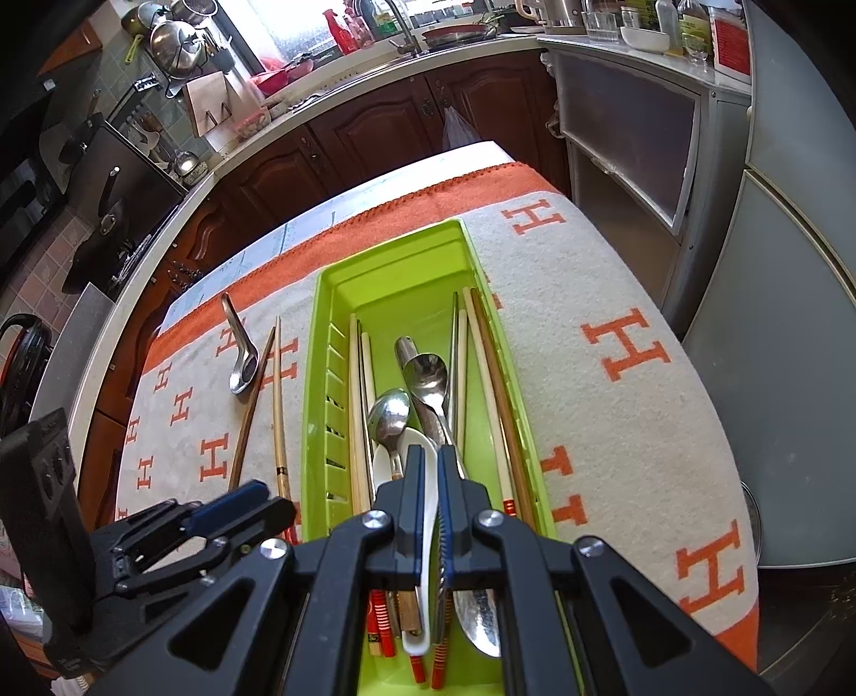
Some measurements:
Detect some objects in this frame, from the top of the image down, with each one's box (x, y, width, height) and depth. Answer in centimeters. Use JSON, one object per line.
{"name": "clear plastic bag", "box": [443, 107, 39, 44], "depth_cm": 77.5}
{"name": "orange and white tablecloth", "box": [116, 163, 642, 504], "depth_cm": 14.9}
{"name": "green plastic basket", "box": [301, 219, 254, 477], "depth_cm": 25.9}
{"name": "wooden chopstick", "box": [463, 288, 53, 228], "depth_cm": 17.5}
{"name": "wooden chopstick", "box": [469, 289, 69, 242], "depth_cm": 15.5}
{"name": "metal spoon", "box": [220, 292, 39, 103], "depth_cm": 28.8}
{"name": "wooden chopstick", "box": [272, 316, 27, 229], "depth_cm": 18.8}
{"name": "metal spoon", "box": [367, 388, 44, 91], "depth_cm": 18.9}

